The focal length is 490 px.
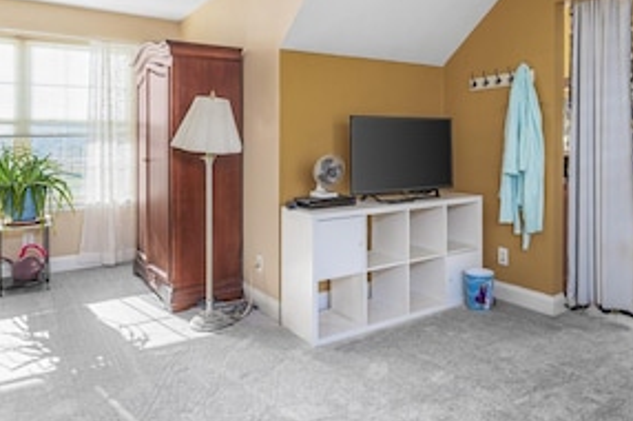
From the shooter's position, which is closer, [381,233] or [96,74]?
[381,233]

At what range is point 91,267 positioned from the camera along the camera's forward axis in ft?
16.1

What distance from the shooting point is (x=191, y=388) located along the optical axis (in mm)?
2630

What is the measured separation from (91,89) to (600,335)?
463 centimetres

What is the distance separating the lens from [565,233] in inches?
139

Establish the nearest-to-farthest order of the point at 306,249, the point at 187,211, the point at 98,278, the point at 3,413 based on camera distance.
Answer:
the point at 3,413 → the point at 306,249 → the point at 187,211 → the point at 98,278

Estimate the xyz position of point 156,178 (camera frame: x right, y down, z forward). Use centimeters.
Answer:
(-130, -31, 406)

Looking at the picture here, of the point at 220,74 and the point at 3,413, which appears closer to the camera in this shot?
the point at 3,413

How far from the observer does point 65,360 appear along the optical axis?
2.98 metres

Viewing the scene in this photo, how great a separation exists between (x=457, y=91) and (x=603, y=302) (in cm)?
191

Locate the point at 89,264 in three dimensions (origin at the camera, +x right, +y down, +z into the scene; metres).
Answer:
(-2.17, 0.46, 4.91)

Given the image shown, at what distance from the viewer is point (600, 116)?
127 inches

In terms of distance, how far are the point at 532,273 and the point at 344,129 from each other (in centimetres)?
174

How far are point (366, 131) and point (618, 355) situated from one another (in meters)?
2.04

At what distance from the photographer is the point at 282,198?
3.42m

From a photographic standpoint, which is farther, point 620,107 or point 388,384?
point 620,107

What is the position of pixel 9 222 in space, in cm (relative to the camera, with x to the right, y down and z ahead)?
(-252, 5, 419)

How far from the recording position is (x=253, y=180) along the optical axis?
12.3ft

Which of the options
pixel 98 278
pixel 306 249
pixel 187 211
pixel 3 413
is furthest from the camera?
pixel 98 278

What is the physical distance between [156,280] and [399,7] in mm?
2838

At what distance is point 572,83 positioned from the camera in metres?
3.36

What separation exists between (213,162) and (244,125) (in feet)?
1.27

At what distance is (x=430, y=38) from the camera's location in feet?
12.2
